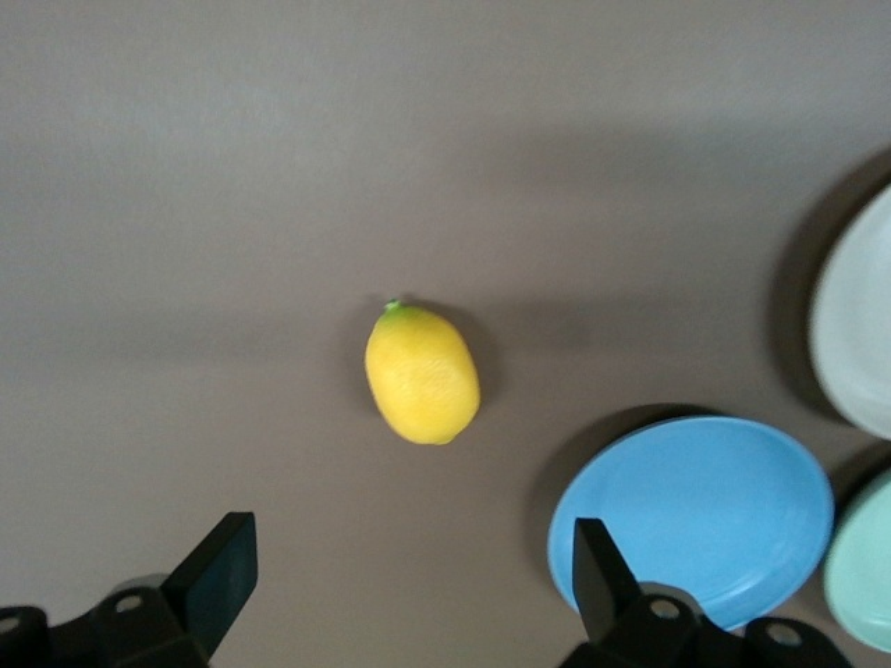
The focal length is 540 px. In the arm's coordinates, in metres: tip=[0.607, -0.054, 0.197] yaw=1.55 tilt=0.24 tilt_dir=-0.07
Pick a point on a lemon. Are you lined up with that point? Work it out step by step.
Lemon: at (422, 375)
Spot straight below the gripper: (434, 363)
Gap right in the picture ≈ -0.006 m
Gap up in the picture ≈ -0.006 m
Picture right, in the arm's axes = (cos(yaw), sin(yaw)) = (cos(1.55), sin(1.55)) = (0.021, 1.000)
Picture up, in the arm's axes = (-sin(yaw), cos(yaw)) = (-1.000, 0.021)
Move = gap right · picture right + gap up · picture up = -0.006 · (0.021, 1.000) + (-0.006) · (-1.000, 0.021) = (0.006, -0.006) m
Goal = tip + move = (0.607, -0.054) + (0.006, -0.006) = (0.613, -0.060) m
Length of the move = √(0.006² + (-0.006)²) = 0.008 m
Lined up (within 0.02 m)? 0.008 < 0.02, so yes
